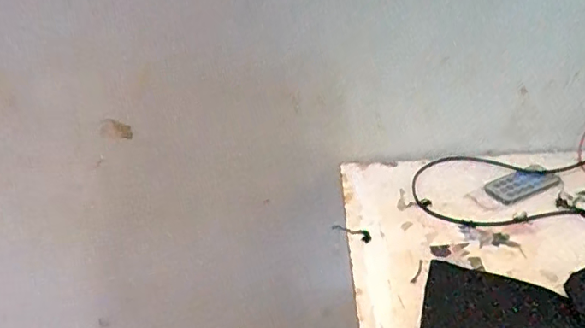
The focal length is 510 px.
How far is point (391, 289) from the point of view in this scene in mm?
478

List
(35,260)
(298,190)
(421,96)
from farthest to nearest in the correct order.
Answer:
(35,260)
(298,190)
(421,96)

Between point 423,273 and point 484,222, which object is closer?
point 423,273

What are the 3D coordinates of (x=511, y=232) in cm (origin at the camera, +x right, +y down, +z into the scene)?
(22.2, 7.0, 52.2)

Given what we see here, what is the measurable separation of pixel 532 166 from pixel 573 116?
7.7 cm

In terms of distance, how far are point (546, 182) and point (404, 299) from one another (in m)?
0.23

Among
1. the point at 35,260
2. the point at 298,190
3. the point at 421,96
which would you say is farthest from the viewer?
the point at 35,260

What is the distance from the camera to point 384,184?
0.60m

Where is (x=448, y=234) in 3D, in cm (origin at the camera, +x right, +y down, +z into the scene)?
(16.0, 7.2, 52.8)

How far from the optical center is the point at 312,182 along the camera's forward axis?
67.8cm

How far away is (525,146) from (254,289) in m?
0.46

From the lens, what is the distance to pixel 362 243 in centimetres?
53.4

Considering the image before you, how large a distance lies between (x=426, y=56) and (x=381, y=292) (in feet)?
0.86

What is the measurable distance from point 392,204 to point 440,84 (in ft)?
0.50

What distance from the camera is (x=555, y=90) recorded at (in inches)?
23.22

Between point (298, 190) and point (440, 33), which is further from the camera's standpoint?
point (298, 190)

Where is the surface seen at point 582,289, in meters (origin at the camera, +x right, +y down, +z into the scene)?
(0.240, 0.105, 0.426)

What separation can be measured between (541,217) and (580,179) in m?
0.08

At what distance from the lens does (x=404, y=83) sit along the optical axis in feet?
1.91

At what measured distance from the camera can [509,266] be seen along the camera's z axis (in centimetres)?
48.4

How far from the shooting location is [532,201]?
21.83 inches

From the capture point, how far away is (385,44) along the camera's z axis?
0.54 meters

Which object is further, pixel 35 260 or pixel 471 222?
pixel 35 260
